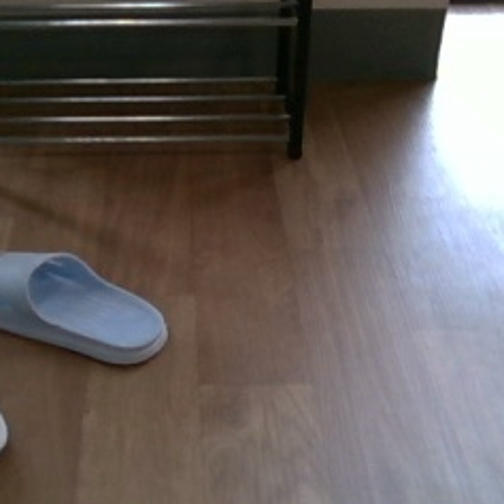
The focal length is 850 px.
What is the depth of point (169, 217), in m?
1.021
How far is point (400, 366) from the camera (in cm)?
81.4
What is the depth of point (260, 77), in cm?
137.7
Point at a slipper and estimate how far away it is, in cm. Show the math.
Location: (45, 298)
Opposite edges: (45, 340), (72, 255)
Size in the image = √((72 - 45)² + (340 - 255)²) = 89 px
Actual size ≈ 9.0 cm
Depth = focal length · actual size / size in the image = 850 · 9.0 / 89 = 86.0 cm
